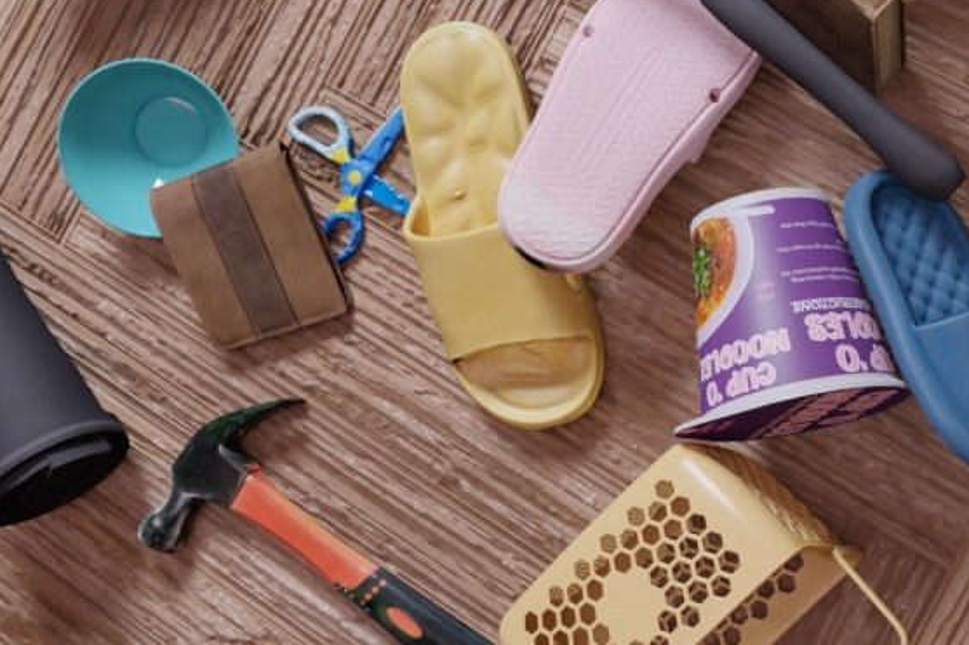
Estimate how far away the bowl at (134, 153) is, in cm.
106.7
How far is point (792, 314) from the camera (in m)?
0.853
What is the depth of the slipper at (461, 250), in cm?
98.8
